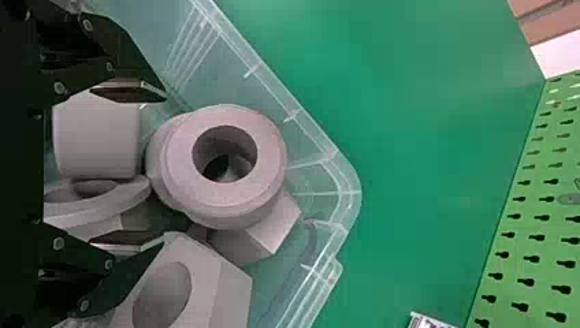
| Euclidean the surface at (268,260)–the surface at (538,197) | 66.1 centimeters |
| the surface at (251,148) camera range | 25.1 centimeters |
| camera-to-surface at (290,63) distance | 43.4 centimeters |
| est. distance the surface at (461,258) to the surface at (251,148) | 52.3 centimeters |
